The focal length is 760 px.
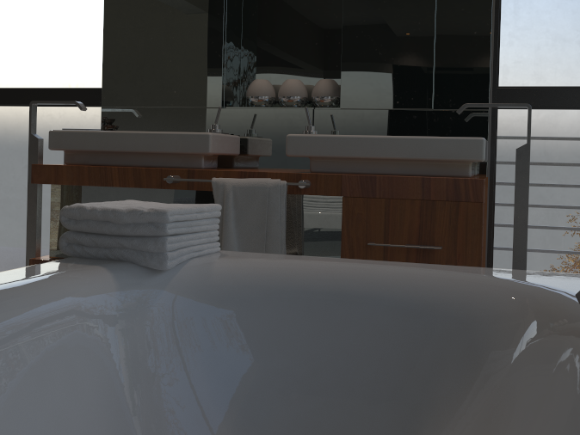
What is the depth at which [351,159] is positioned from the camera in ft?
9.60

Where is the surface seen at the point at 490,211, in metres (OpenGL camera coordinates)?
(0.83, 0.02, -3.16)

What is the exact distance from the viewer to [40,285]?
151 centimetres

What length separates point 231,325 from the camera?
1.82m

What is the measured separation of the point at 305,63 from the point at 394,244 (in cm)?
115

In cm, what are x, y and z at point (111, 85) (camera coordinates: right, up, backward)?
(-85, 63, -359)

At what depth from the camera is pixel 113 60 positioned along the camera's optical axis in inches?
141

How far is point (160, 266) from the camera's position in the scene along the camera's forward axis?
1775 millimetres

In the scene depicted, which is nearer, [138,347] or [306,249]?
[138,347]

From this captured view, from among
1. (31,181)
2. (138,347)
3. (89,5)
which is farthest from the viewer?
(89,5)

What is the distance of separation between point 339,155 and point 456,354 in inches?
53.0

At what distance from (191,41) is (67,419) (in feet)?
7.66

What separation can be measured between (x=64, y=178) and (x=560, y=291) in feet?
7.20

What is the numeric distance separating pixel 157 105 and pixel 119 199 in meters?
0.58

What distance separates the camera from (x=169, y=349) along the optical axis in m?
1.74

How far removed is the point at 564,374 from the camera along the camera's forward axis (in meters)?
1.29

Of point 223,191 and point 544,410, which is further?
point 223,191

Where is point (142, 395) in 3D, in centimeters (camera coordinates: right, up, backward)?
(-31, -38, -164)

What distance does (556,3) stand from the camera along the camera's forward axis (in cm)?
531

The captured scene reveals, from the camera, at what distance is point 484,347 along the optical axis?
1.62 meters

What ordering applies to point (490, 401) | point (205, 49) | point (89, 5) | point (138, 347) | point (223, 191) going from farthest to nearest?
point (89, 5), point (205, 49), point (223, 191), point (138, 347), point (490, 401)

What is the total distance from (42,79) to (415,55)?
159 inches

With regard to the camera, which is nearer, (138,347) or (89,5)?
(138,347)
